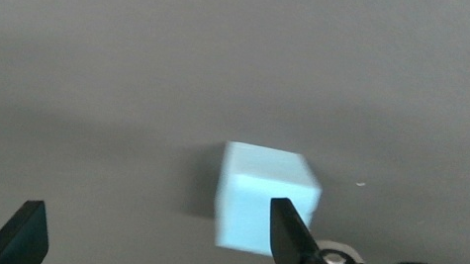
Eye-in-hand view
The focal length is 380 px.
Q1. gap between jaw tips and the light blue block at column 256, row 174? Answer in a sentence.
A1. Distance from the claw tips to the light blue block at column 256, row 174 is estimated at 12.1 centimeters.

